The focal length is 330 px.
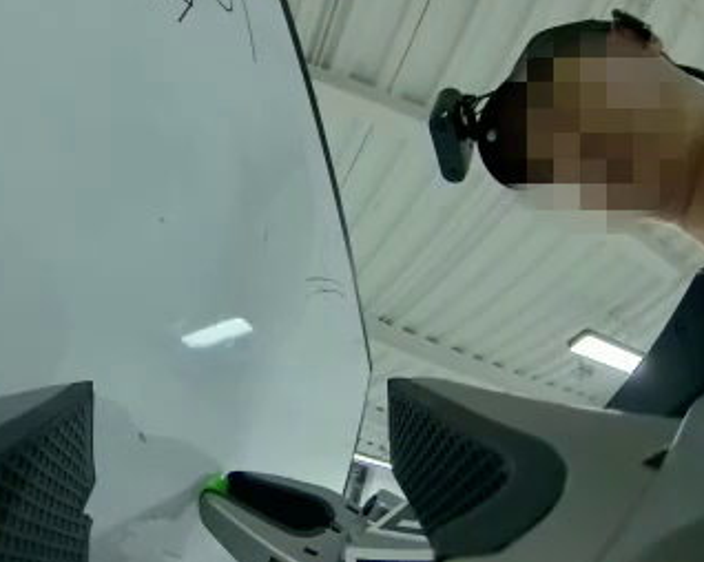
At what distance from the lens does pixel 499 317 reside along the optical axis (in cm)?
266.9

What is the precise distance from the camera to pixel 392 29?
1269mm

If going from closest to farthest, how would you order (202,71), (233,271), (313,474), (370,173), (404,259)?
1. (202,71)
2. (233,271)
3. (313,474)
4. (370,173)
5. (404,259)

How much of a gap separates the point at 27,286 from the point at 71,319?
29 mm

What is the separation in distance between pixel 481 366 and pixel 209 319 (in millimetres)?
3274

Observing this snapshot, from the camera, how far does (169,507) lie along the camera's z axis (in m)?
0.196

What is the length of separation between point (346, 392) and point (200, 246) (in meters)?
0.586

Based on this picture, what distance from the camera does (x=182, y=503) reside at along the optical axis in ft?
0.689

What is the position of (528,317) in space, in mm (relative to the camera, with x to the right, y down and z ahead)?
(1353, 302, 2619)

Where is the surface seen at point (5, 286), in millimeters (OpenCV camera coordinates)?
(-135, 9, 88)

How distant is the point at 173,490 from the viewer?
0.659ft

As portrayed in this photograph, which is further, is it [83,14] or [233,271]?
[233,271]

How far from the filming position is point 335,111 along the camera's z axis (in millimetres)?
1593

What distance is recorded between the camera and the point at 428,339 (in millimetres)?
3043

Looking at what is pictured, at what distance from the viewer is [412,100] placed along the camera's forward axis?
4.999ft

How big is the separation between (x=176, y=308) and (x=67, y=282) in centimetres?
8.2

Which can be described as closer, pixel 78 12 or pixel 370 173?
pixel 78 12

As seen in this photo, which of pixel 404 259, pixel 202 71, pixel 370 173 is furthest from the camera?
pixel 404 259

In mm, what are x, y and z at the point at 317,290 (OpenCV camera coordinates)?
(-48, 15, 487)

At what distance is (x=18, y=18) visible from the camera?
67 millimetres

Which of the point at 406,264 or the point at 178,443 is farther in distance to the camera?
the point at 406,264

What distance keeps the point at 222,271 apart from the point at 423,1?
1548 millimetres

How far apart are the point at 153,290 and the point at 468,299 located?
8.474 feet
